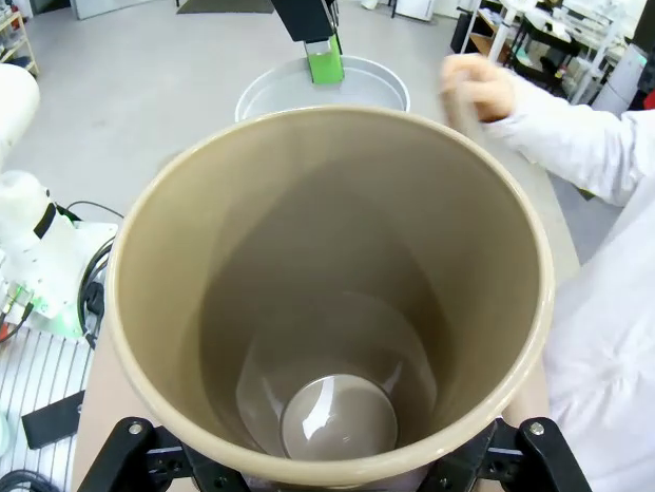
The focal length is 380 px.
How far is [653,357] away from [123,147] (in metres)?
2.184

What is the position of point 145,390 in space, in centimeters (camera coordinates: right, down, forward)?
(-3.3, 2.6, 6.1)

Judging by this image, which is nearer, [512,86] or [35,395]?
[512,86]

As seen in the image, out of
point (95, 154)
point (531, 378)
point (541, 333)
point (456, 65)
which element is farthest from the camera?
point (95, 154)

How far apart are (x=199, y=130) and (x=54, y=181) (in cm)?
84.8

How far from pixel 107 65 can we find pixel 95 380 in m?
2.730

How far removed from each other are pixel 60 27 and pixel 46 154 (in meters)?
2.212

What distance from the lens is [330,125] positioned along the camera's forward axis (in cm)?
11.5

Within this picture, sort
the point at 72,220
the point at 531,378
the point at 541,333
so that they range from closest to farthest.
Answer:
the point at 541,333 → the point at 531,378 → the point at 72,220

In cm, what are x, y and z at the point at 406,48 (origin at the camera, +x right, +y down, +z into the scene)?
(61.8, -156.1, 270.1)

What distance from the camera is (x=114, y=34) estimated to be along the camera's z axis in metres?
2.557

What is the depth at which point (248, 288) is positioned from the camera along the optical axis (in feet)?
0.447

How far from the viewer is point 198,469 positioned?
75mm

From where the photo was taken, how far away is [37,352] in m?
0.518

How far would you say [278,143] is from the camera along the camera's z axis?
116 millimetres

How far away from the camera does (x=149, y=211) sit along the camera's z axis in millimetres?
93

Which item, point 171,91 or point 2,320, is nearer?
point 2,320

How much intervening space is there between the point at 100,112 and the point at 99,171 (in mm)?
551

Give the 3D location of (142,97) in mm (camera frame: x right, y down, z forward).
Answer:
(-1136, -918, 2054)

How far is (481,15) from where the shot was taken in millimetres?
2327

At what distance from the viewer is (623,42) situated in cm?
205.6

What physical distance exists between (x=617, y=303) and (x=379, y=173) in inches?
16.85

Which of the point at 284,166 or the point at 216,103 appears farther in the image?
the point at 216,103
